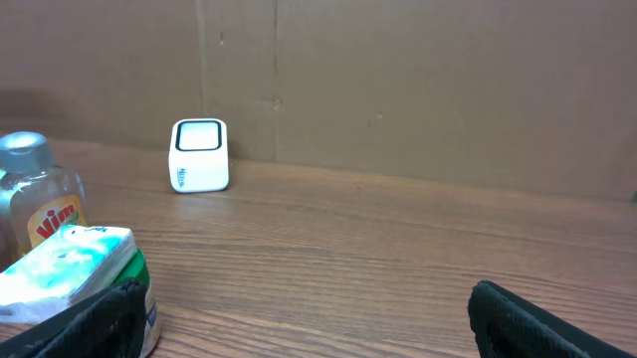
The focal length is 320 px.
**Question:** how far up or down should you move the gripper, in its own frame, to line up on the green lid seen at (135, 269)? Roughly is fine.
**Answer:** 4 inches down.

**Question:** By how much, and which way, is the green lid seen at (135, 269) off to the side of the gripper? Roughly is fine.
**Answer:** 5 inches to the left.

